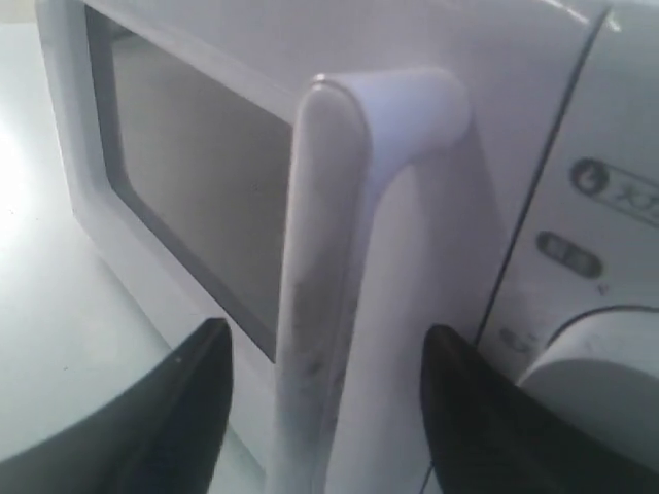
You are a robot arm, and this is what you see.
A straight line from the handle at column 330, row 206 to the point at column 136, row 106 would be 0.239 m long.
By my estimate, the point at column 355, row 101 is 0.093 m from the camera.
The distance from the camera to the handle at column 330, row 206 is 0.105 m.
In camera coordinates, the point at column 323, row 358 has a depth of 0.128 m.
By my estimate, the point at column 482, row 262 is 0.111 m from the camera.
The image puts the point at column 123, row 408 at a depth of 0.077 m.
